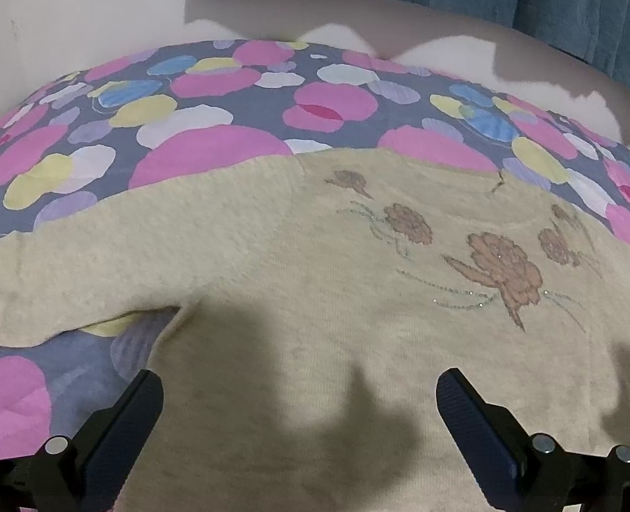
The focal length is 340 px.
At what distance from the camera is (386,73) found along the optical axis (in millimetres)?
545

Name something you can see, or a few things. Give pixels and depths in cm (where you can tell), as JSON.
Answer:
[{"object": "beige knit sweater", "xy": [352, 306], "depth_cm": 20.5}, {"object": "flowered bedspread", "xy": [38, 173], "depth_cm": 30.0}, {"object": "white wall", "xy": [20, 7]}]

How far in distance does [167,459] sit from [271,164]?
0.259m

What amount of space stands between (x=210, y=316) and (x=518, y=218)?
29.6 cm

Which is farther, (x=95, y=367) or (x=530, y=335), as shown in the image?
(x=530, y=335)

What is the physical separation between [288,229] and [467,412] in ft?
0.623

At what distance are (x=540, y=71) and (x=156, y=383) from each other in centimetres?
92.2

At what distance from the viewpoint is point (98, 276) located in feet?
0.676

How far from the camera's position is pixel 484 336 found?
196 millimetres

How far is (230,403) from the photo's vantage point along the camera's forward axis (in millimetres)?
152

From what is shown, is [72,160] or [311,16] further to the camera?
[311,16]

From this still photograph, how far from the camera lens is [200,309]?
0.624ft

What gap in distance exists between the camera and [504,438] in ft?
0.210

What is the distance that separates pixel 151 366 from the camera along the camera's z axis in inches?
6.19

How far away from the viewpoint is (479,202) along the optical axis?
30.5cm

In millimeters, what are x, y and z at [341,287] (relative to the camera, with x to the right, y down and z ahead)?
(17, 20, 215)

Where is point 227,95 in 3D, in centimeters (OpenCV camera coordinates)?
(-12.3, -23.3, 43.7)
